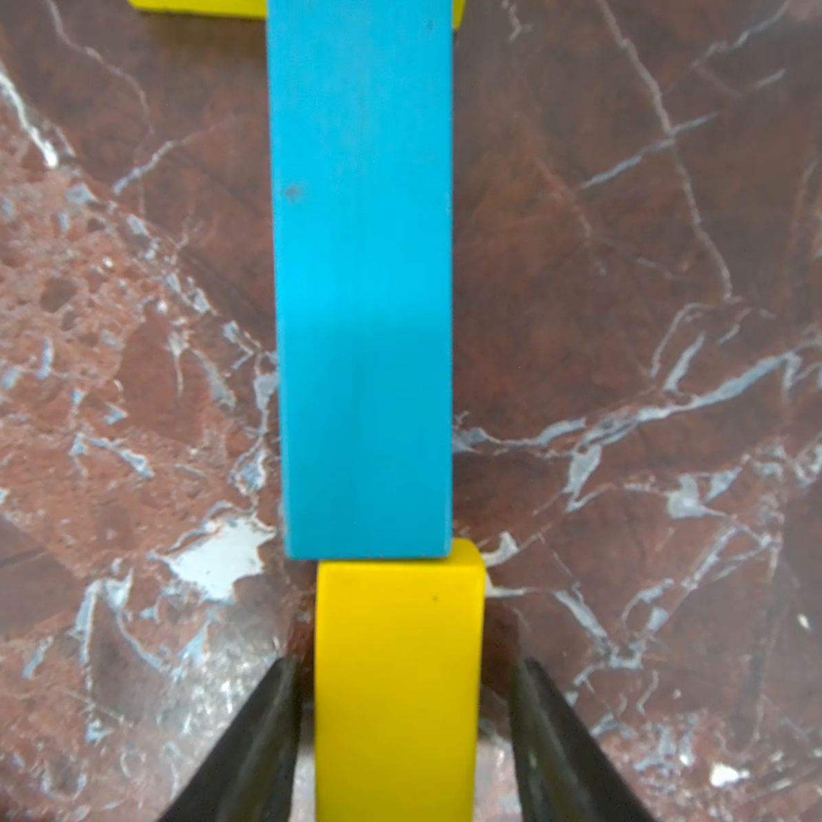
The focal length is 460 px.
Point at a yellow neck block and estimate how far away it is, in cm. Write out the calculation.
Position in the image: (399, 611)
Endpoints: (314, 680), (480, 680)
Apparent size = 480 - 314 = 166 px
Real size ≈ 3.0 cm
Distance = focal length · real size / apparent size = 460 · 3.0 / 166 = 8.3 cm
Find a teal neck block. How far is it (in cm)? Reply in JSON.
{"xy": [363, 285], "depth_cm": 7.6}
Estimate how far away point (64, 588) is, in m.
0.095
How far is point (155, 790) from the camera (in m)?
0.099
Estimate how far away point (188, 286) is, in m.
0.090
